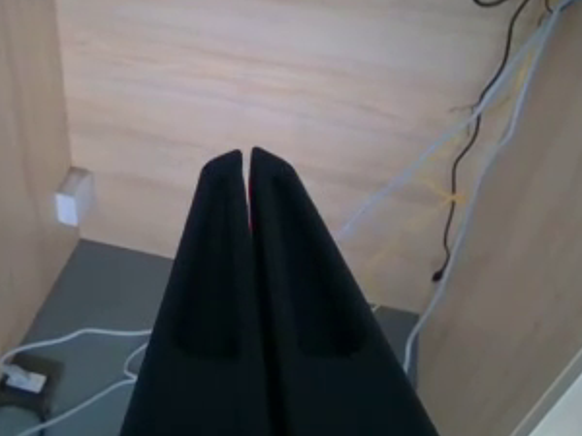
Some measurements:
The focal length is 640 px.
Guess how far pixel (474, 26) is from the lens. Use a full sentence.
Answer: The estimated depth of pixel (474, 26) from the camera is 37.0 inches.
If you stretched a string from pixel (392, 260) straight to pixel (460, 82), how long would it be? Use a full sentence.
Answer: The distance from pixel (392, 260) to pixel (460, 82) is 15.4 inches.
What depth would a depth sensor at the camera report for pixel (437, 264)? Use a full sentence.
Answer: The range from the camera to pixel (437, 264) is 49.3 inches.
What is the Euclidean distance between pixel (437, 264) and pixel (66, 20)? Use a full sentence.
Answer: In the real scene, pixel (437, 264) and pixel (66, 20) are separated by 30.8 inches, point to point.
Looking at this photo, what's the depth of pixel (66, 20)? Use a full sentence.
Answer: In this image, the depth of pixel (66, 20) is roughly 38.5 inches.
How far off is pixel (431, 258) from whoever took this picture? Use a full sentence.
Answer: The distance between the lens and pixel (431, 258) is 49.1 inches.
